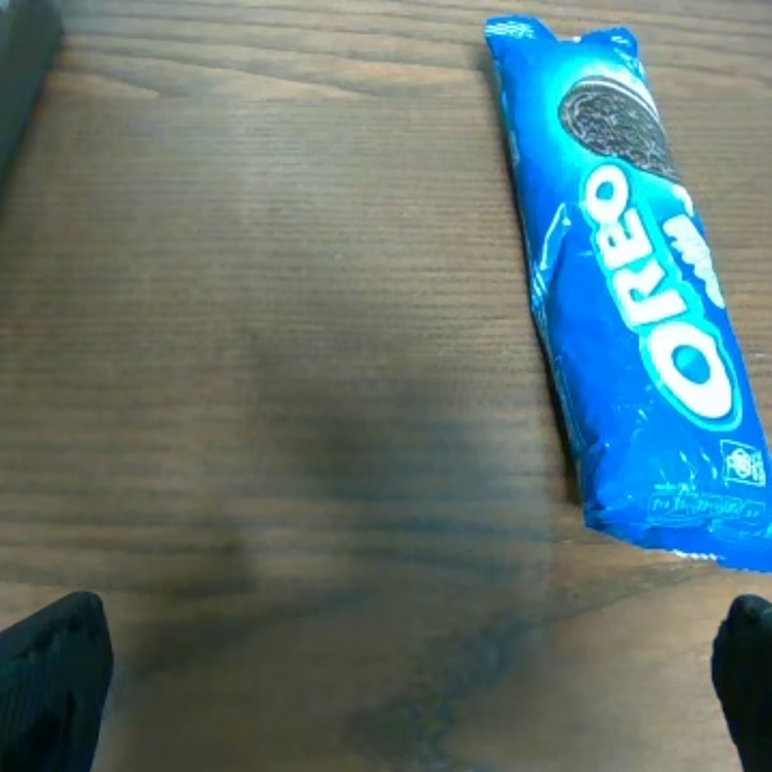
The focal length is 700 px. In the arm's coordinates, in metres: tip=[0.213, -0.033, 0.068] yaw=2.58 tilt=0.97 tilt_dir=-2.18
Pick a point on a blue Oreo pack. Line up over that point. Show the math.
Blue Oreo pack: at (629, 309)
Going straight down, the gripper lands at: (376, 695)
Gap right in the image ≈ 0.066 m
Gap up in the image ≈ 0.096 m
Image right, in the arm's axes = (cos(yaw), sin(yaw)) = (cos(2.58), sin(2.58)) = (-0.846, 0.533)
Image up, in the arm's axes = (-sin(yaw), cos(yaw)) = (-0.533, -0.846)
Move = gap right × image right + gap up × image up = 0.066 × (-0.846, 0.533) + 0.096 × (-0.533, -0.846) = (-0.107, -0.046) m
New position = tip + move = (0.213, -0.033) + (-0.107, -0.046) = (0.106, -0.079) m
Length of the move = √((-0.107)² + (-0.046)²) = 0.116 m
Already lined up (within 0.02 m)? 0.116 ≥ 0.02, so no
